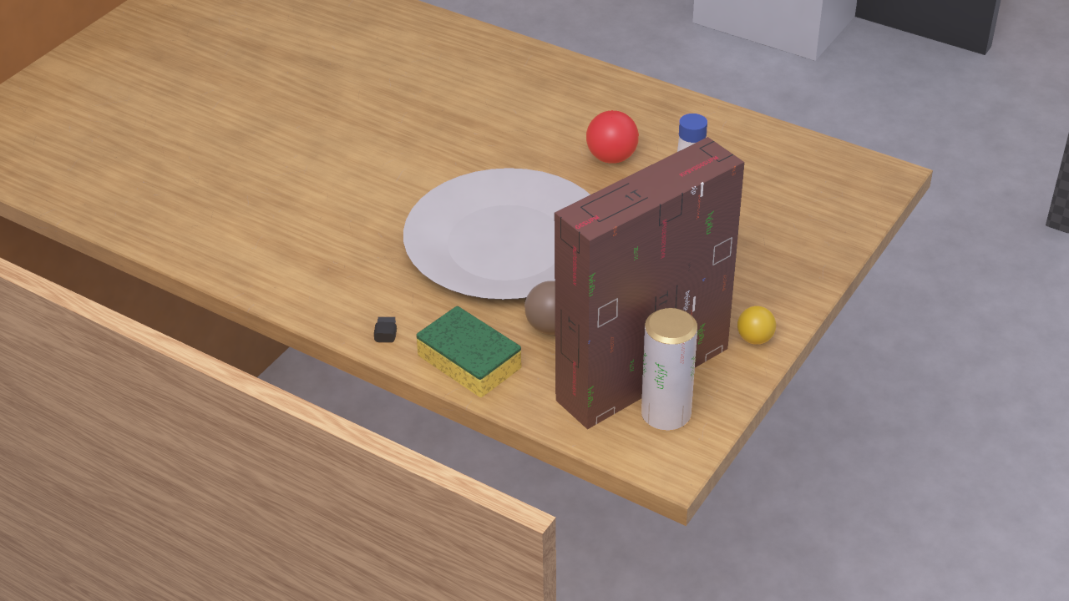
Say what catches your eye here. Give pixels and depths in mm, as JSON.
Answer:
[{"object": "ball", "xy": [757, 325], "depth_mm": 1788}, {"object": "plug", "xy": [385, 330], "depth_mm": 1821}]

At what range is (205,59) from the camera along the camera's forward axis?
7.418 ft

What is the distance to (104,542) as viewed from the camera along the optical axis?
1.747 metres

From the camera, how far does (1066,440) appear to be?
9.499ft

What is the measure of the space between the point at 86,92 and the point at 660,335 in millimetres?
982

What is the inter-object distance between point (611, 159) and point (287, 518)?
73.8cm

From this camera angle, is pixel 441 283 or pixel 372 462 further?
pixel 441 283

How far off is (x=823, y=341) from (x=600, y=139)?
1197mm

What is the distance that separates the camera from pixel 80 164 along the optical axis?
2.084 meters

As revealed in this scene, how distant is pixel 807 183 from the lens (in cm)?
203.4

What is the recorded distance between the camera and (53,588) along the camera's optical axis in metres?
1.903

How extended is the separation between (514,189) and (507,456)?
0.964 metres

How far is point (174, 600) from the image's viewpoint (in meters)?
1.737

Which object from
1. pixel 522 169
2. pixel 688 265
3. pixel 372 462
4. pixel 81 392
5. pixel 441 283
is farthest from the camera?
pixel 522 169

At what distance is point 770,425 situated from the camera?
2933 mm

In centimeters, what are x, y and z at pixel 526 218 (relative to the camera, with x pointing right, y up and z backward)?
(-1.0, 10.0, -198.4)

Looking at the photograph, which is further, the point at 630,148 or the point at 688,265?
the point at 630,148

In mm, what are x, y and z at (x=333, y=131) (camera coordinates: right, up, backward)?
(-263, 221, -2130)
